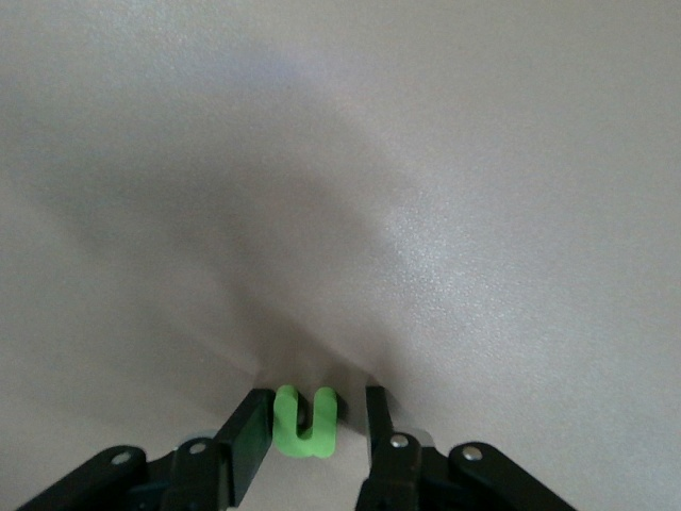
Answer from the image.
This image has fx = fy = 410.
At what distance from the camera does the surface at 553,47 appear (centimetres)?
14.4
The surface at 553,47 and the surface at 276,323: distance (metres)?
0.140
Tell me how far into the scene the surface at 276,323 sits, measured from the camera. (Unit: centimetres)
15.1
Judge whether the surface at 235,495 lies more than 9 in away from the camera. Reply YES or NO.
NO
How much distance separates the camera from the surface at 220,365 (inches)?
6.0
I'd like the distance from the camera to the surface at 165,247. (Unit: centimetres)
14.7
